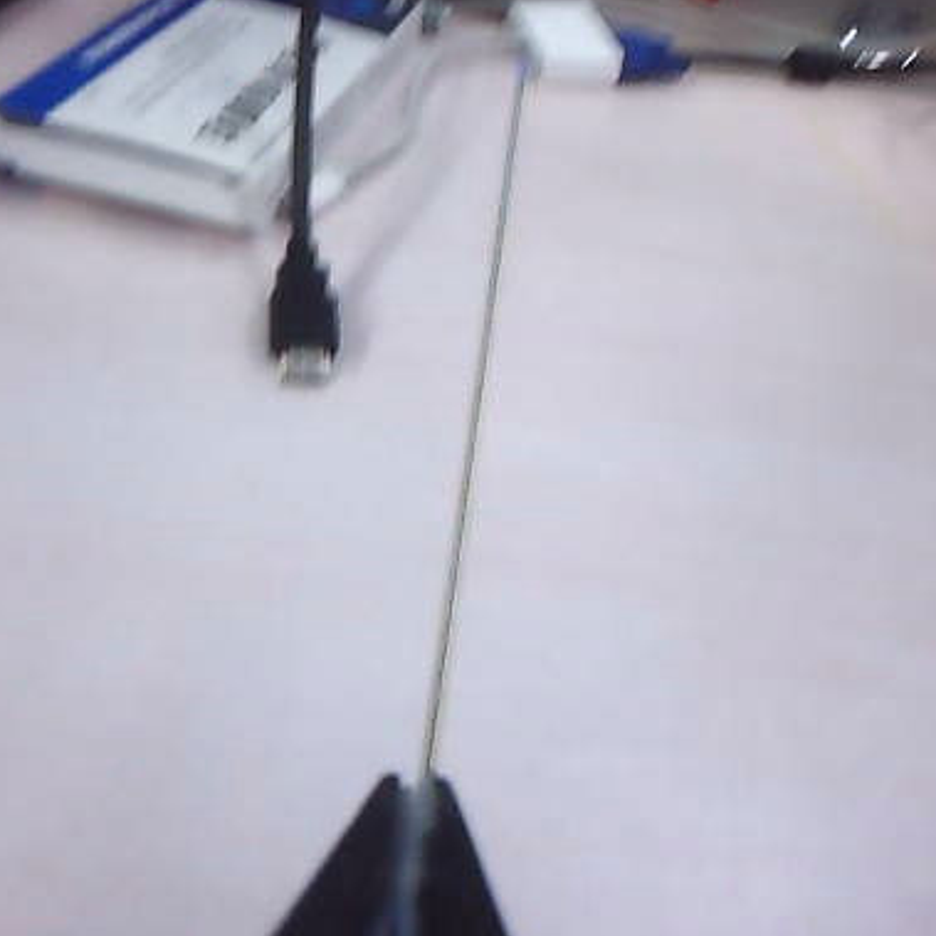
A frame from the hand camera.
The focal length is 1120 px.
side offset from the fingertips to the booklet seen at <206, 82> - left 10.8 centimetres
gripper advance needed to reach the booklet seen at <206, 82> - 33.9 centimetres
